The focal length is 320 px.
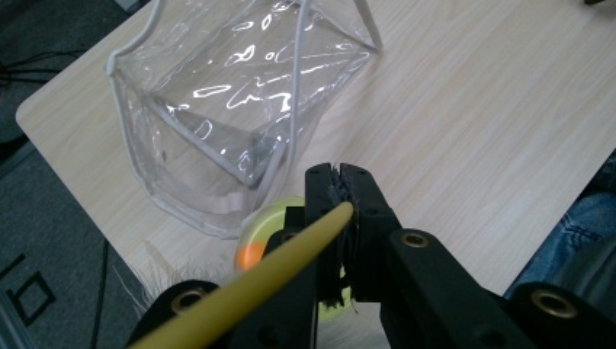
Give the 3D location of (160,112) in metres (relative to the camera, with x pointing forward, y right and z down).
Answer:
(0.412, -0.194, -0.081)

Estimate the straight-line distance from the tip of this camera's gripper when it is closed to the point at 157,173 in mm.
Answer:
219

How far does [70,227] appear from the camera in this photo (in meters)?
1.065

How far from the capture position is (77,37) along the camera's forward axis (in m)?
1.337

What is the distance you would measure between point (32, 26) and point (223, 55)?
4.974 feet

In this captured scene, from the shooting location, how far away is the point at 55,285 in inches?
39.73

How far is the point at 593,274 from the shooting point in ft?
1.050

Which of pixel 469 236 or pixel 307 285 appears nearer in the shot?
pixel 307 285

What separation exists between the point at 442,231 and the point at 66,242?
3.950 feet

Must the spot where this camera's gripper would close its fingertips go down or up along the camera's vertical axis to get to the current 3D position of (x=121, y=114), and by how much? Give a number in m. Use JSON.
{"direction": "up", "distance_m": 0.053}

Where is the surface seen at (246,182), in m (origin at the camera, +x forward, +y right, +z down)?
(0.374, -0.073, 0.009)

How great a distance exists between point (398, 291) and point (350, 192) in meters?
0.034

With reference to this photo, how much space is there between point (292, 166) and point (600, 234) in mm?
369

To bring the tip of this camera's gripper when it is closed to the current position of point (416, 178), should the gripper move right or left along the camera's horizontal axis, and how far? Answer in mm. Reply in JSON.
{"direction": "right", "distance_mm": 114}

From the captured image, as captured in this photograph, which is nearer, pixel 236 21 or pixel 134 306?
pixel 236 21

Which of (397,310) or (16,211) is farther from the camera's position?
(16,211)

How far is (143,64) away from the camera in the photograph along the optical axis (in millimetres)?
442

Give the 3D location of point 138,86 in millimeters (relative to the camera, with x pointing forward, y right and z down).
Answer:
(431, -233, -121)

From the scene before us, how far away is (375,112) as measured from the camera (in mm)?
389

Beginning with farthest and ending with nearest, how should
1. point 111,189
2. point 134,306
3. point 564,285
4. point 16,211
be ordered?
point 16,211 > point 134,306 > point 111,189 > point 564,285

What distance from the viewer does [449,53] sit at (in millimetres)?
406

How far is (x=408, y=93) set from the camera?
0.393m

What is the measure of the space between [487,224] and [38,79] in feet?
5.479

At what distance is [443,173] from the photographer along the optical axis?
0.360m

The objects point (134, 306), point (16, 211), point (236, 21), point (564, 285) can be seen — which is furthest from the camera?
point (16, 211)

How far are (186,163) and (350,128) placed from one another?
206 mm

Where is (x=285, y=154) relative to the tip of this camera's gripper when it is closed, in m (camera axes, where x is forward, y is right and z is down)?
(0.269, -0.037, -0.031)
